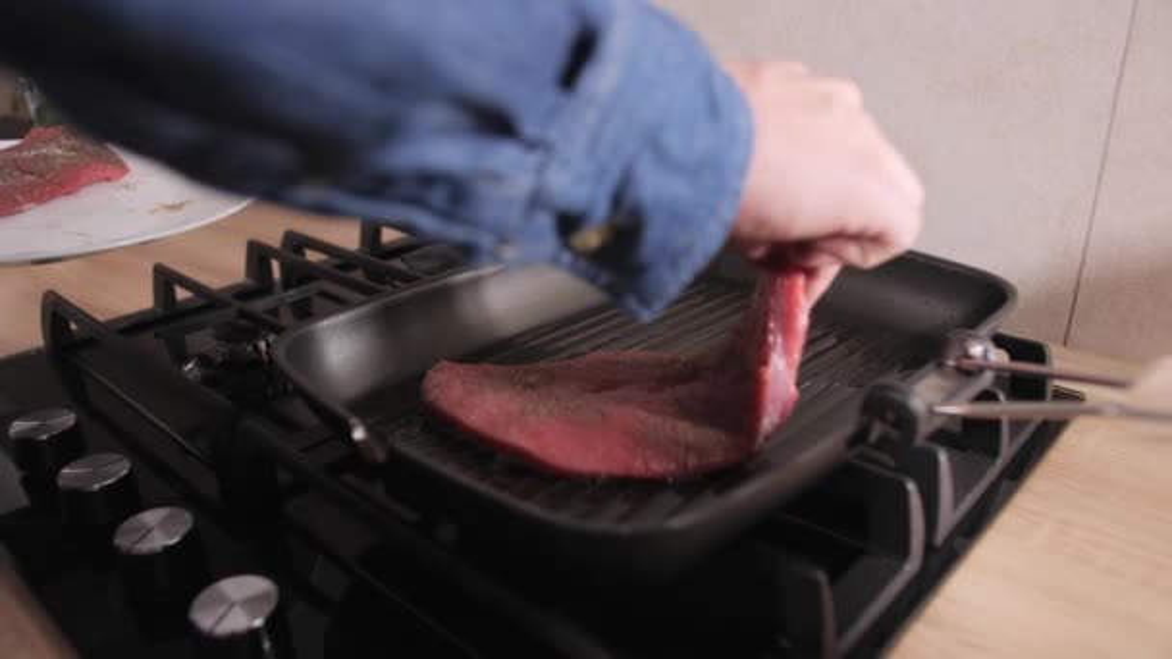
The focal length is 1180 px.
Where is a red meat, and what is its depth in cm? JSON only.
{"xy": [639, 399], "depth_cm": 50.7}
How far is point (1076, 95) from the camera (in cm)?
60.9
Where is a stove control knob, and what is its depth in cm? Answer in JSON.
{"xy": [160, 557], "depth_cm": 43.3}
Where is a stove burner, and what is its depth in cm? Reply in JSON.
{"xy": [236, 363], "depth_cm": 57.1}
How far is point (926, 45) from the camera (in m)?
0.652
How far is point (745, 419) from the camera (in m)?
0.472
